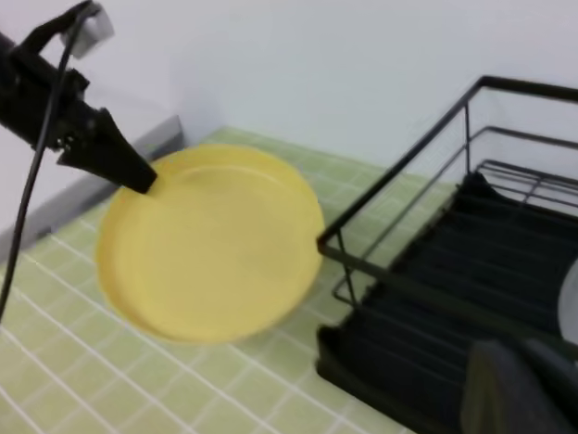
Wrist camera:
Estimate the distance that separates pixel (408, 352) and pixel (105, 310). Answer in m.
about 0.33 m

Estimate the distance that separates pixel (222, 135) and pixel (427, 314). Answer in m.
about 0.52 m

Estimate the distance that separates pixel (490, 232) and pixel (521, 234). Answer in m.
about 0.03 m

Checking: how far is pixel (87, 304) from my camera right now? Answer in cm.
about 62 cm

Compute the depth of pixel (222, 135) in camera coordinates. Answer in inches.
about 36 in

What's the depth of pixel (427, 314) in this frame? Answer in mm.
about 512 mm

